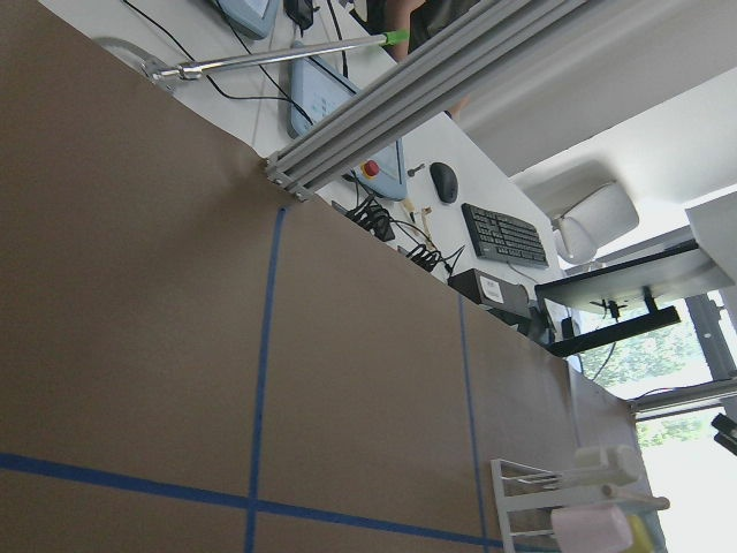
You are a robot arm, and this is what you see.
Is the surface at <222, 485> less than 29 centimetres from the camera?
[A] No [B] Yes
A
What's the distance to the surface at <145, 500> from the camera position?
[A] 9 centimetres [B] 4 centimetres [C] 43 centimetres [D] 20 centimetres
C
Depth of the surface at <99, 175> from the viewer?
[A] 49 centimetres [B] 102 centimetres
A
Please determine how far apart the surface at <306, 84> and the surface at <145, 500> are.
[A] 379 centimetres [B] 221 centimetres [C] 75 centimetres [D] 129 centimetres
C
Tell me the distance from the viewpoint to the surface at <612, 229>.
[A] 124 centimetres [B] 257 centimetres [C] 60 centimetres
B
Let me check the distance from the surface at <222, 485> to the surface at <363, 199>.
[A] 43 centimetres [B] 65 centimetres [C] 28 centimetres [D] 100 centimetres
B
